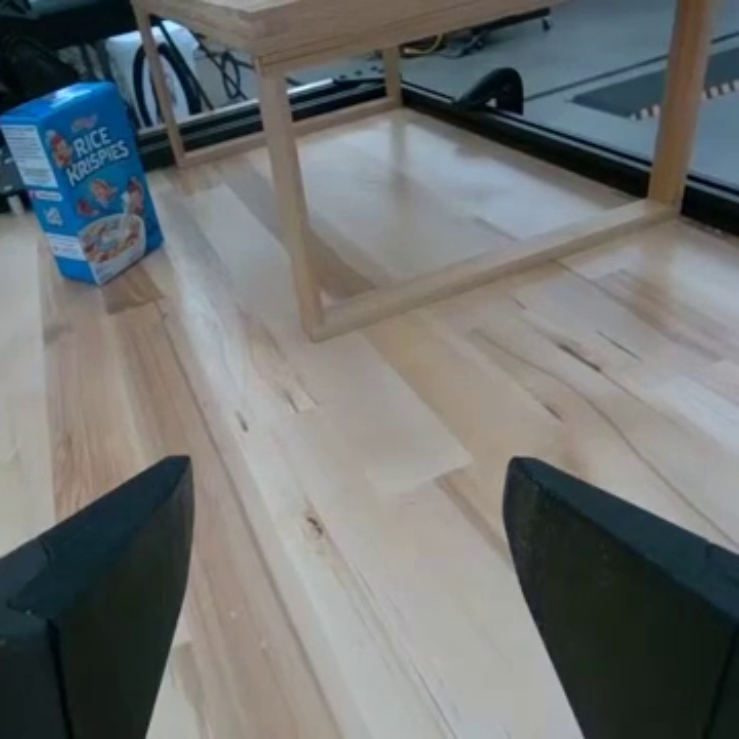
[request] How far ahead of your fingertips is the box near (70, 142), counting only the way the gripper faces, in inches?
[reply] 14.6 inches from the fingertips.
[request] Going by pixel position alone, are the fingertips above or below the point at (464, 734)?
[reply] In the shot, the fingertips are above the point at (464, 734).
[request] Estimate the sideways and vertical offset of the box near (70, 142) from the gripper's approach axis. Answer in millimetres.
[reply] The gripper should go 156 millimetres to the left and 47 millimetres up.
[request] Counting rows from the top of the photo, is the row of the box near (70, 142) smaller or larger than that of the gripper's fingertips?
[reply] The row number is smaller for the box near (70, 142).
